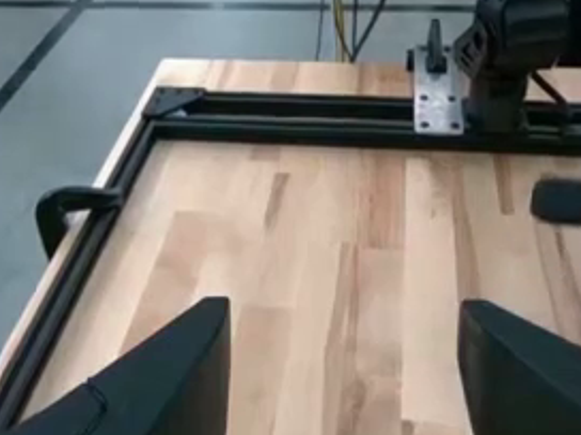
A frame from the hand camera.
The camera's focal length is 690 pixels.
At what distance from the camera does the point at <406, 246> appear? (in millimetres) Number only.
618
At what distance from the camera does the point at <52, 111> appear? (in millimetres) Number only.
2377
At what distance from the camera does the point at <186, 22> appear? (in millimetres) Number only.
2845
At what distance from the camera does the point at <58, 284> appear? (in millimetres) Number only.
584
